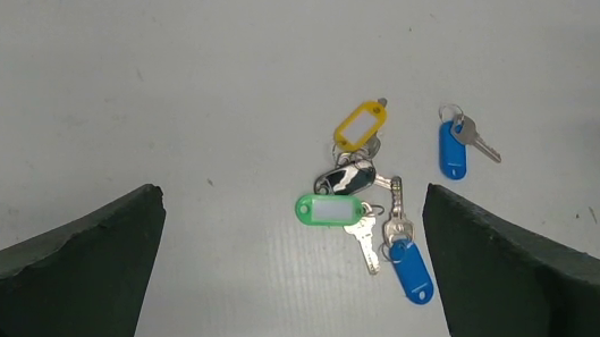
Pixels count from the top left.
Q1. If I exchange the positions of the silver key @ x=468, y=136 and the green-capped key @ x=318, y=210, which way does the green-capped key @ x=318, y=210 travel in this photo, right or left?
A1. right

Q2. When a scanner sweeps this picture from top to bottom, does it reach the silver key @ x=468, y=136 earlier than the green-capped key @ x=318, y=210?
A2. yes

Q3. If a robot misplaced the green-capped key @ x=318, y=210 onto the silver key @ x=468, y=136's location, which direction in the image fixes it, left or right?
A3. left

